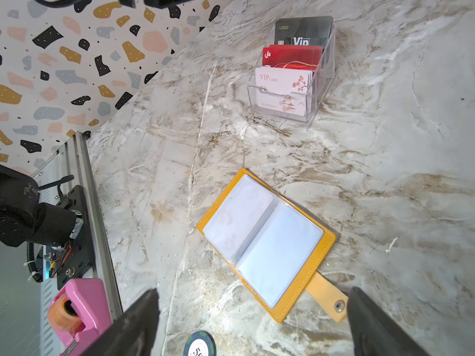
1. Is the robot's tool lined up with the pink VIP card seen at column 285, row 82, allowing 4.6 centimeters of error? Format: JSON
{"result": false}
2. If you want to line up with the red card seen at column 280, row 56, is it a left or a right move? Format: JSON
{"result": "right"}
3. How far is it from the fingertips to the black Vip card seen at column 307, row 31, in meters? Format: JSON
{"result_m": 0.33}
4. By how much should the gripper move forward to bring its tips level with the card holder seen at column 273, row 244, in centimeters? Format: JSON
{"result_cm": 13}
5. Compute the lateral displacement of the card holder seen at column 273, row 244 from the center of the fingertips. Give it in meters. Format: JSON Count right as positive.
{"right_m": 0.03}
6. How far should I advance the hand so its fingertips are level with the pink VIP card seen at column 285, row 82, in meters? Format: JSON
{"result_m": 0.28}
